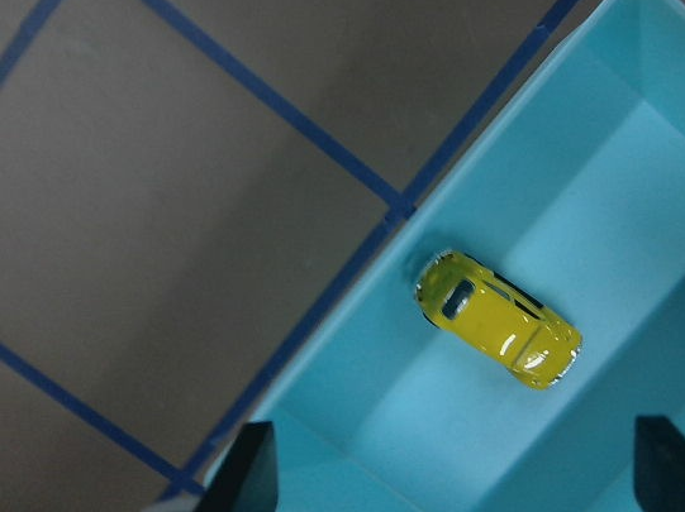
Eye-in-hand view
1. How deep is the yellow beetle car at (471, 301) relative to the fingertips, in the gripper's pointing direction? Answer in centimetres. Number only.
18.5
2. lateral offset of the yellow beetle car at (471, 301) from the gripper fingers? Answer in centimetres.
right 2.5
